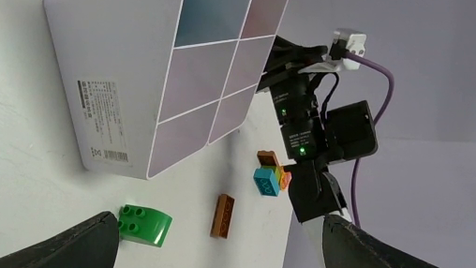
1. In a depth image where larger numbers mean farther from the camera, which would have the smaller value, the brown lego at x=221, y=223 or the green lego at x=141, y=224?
The green lego.
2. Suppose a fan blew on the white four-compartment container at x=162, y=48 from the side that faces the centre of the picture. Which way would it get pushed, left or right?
Left.
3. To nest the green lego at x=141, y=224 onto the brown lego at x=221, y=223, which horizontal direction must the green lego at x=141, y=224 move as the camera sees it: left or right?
Right.
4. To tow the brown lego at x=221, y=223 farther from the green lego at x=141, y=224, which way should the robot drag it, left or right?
Right.
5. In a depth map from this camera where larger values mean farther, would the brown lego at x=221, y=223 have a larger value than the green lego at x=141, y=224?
Yes.
